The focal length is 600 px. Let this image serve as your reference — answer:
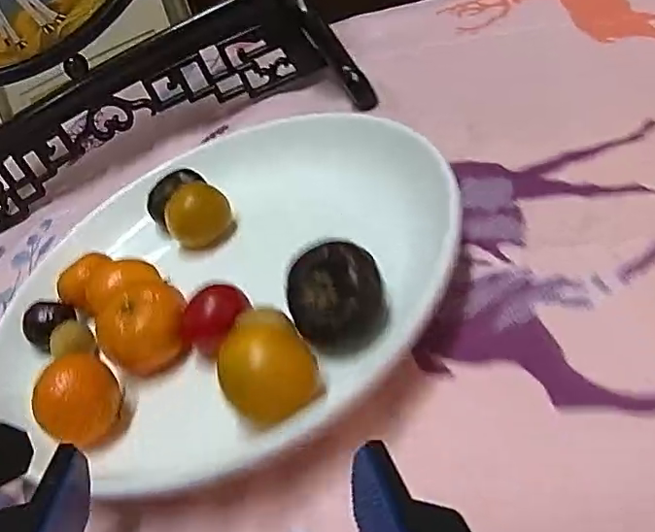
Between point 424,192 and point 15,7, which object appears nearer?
point 424,192

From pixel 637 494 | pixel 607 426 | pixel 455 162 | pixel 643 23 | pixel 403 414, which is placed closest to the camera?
pixel 637 494

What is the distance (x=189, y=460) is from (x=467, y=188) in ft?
0.618

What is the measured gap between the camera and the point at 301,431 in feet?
0.594

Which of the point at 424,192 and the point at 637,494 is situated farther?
the point at 424,192

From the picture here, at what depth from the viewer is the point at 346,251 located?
232mm

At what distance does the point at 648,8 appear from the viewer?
38.6 cm

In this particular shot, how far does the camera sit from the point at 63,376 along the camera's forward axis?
228mm

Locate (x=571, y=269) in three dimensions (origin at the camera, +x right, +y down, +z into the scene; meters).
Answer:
(0.103, 0.000, 0.237)

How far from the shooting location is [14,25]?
387 mm

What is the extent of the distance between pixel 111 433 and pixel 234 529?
0.084m

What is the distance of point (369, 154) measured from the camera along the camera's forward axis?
1.043 feet

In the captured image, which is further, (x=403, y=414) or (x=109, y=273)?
(x=109, y=273)

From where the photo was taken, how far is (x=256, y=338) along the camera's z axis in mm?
210

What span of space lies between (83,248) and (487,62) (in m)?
0.302

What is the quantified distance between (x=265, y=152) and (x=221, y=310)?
0.480 feet

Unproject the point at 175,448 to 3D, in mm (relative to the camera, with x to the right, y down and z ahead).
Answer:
(-61, 75, 232)

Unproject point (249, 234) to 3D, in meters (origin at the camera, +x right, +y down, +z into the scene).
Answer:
(-0.043, -0.018, 0.332)

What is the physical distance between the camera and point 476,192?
295 millimetres

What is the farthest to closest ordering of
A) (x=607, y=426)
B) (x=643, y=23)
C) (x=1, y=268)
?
(x=1, y=268) > (x=643, y=23) > (x=607, y=426)

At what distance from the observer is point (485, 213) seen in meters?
0.281

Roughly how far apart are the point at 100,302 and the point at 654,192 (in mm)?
276
